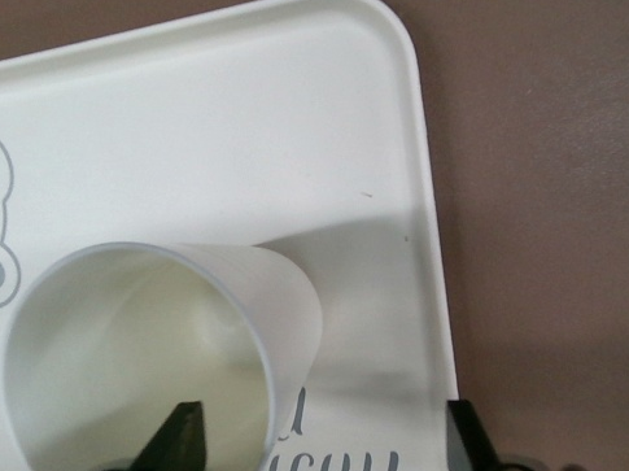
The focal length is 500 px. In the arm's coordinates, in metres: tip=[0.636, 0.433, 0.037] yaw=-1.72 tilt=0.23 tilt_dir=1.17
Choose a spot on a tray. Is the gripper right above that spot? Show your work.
Tray: at (263, 114)
Where the gripper would land: (349, 376)
Gap right in the picture ≈ -0.032 m
Gap up in the picture ≈ 0.104 m
Picture right, in the arm's axes = (cos(yaw), sin(yaw)) = (cos(-1.72), sin(-1.72)) = (-0.149, -0.989)
Picture up, in the arm's axes = (-sin(yaw), cos(yaw)) = (0.989, -0.149)
Move = gap right × picture right + gap up × picture up = -0.032 × (-0.149, -0.989) + 0.104 × (0.989, -0.149) = (0.108, 0.016) m
New position = tip + move = (0.636, 0.433) + (0.108, 0.016) = (0.744, 0.449) m
Length of the move = √(0.108² + 0.016²) = 0.109 m
Lined up (within 0.02 m)? 0.109 ≥ 0.02, so no
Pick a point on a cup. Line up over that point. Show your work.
Cup: at (132, 349)
Where the gripper would land: (349, 376)
Gap right in the picture ≈ -0.066 m
Gap up in the picture ≈ 0.019 m
Picture right, in the arm's axes = (cos(yaw), sin(yaw)) = (cos(-1.72), sin(-1.72)) = (-0.149, -0.989)
Picture up, in the arm's axes = (-sin(yaw), cos(yaw)) = (0.989, -0.149)
Move = gap right × picture right + gap up × picture up = -0.066 × (-0.149, -0.989) + 0.019 × (0.989, -0.149) = (0.029, 0.062) m
New position = tip + move = (0.636, 0.433) + (0.029, 0.062) = (0.665, 0.495) m
Length of the move = √(0.029² + 0.062²) = 0.068 m
Lined up already (within 0.02 m)? 0.068 ≥ 0.02, so no
